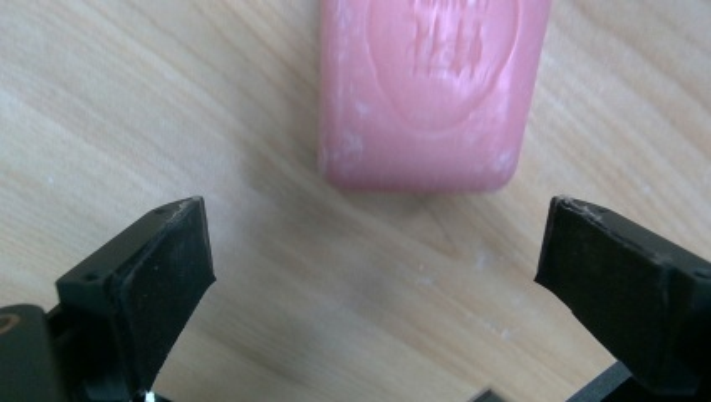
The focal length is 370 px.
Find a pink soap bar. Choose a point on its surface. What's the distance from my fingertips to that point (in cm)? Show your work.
Where the fingertips would meet: pixel (383, 222), depth ≈ 11.2 cm
Pink soap bar: pixel (431, 91), depth ≈ 7.7 cm
Ahead = object depth − fingertip depth = 7.7 − 11.2 = -3.5 cm
Right of the fingertips ≈ 0.7 cm
Down from the fingertips ≈ -3.0 cm
Straight-line distance = √(ahead² + right² + down²) = √((-3.5)² + 0.7² + (-3.0)²) = 4.7 cm
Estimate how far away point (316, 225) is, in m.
0.117
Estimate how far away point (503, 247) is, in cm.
12.3
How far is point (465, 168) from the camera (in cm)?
8.3
